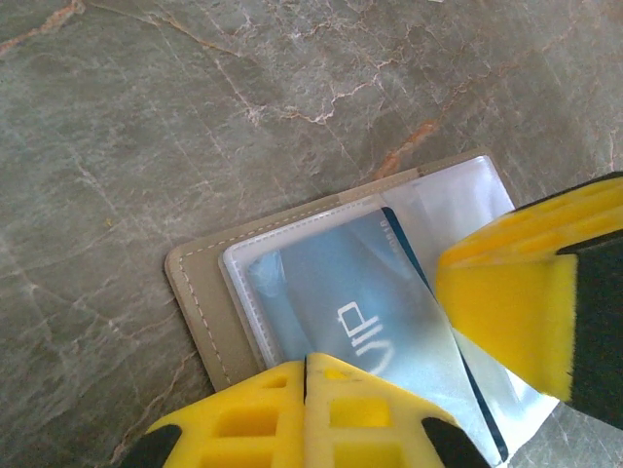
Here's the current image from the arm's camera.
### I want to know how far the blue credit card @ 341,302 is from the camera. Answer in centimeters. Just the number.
11.3

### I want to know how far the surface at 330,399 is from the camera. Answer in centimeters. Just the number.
7.0

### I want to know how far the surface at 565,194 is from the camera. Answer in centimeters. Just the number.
12.2

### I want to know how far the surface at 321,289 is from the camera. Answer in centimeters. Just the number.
11.1

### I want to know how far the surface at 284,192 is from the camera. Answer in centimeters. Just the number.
11.6

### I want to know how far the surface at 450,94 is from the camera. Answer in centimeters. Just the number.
18.1

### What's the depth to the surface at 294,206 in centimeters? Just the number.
11.7

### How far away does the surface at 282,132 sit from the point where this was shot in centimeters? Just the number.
12.1

